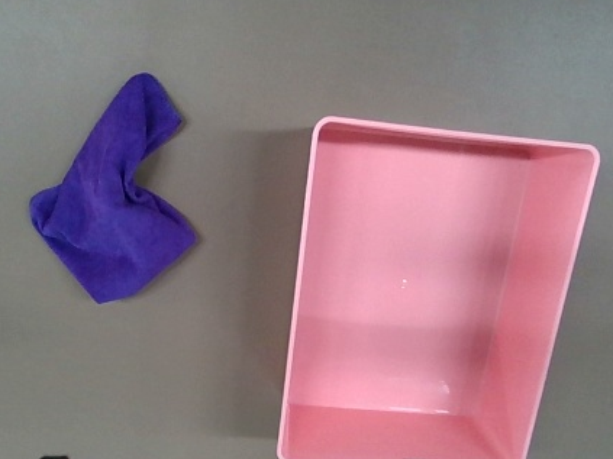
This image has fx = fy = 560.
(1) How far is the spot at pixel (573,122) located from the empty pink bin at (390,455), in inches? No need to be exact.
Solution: 15 in.
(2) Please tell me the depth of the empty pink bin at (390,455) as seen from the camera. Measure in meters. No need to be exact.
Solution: 0.54 m.
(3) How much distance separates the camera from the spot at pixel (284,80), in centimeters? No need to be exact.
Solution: 54 cm.
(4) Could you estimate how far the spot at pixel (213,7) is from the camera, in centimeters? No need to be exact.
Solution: 52 cm.
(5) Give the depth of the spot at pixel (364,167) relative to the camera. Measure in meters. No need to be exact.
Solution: 0.56 m.
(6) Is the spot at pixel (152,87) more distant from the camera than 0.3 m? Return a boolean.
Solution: True
